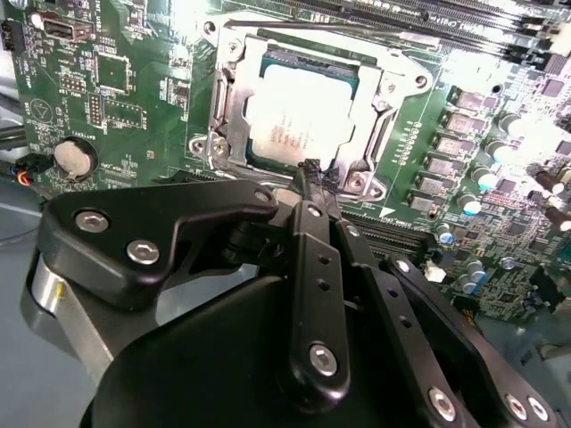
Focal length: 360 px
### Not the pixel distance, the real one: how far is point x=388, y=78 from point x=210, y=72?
3.1 inches

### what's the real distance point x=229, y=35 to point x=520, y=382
6.1 inches

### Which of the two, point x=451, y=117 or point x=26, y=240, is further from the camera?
Point x=26, y=240

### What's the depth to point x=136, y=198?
3.3 inches

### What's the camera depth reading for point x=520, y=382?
3.4 inches

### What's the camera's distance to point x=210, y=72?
6.3 inches

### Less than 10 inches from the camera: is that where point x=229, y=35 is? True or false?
True

